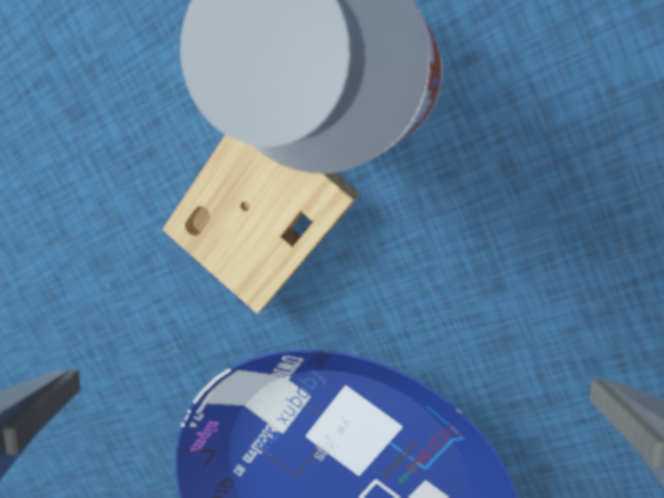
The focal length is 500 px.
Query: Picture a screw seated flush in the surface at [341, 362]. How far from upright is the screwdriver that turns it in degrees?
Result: 43
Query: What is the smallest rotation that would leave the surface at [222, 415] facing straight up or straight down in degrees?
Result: 42
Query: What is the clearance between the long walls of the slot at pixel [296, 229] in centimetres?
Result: 0.7
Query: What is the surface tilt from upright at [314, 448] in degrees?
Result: 90
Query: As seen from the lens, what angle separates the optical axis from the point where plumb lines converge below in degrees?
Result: 23
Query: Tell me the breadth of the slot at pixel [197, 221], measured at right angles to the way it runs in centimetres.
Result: 0.8
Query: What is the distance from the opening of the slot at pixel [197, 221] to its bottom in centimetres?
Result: 0.7
